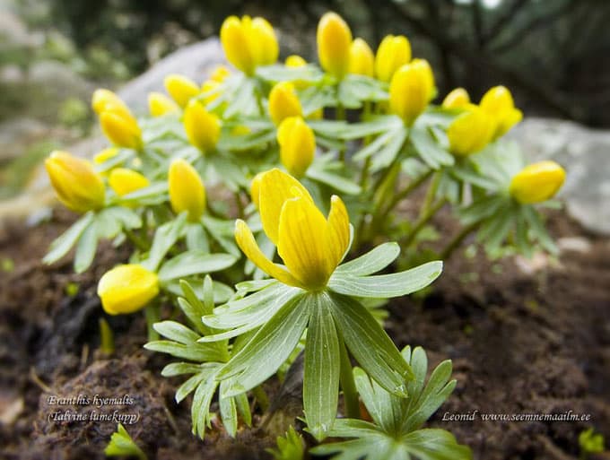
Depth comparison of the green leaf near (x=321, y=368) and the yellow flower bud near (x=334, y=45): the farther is the yellow flower bud.
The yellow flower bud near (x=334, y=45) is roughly 11 mm across.
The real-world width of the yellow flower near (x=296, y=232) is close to 24 mm.
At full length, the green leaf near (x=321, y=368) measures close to 28 mm.
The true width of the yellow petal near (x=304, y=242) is 10 mm.
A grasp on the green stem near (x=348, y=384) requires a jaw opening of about 3 mm.
